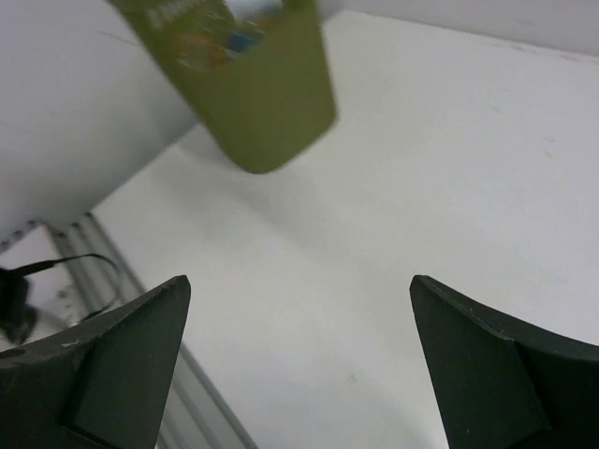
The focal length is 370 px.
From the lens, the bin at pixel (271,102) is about 50.6 centimeters away.
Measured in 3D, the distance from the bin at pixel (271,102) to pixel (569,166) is 39.0 centimeters.
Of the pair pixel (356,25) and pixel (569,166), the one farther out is pixel (356,25).
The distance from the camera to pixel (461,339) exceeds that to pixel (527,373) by 3.0 centimeters.
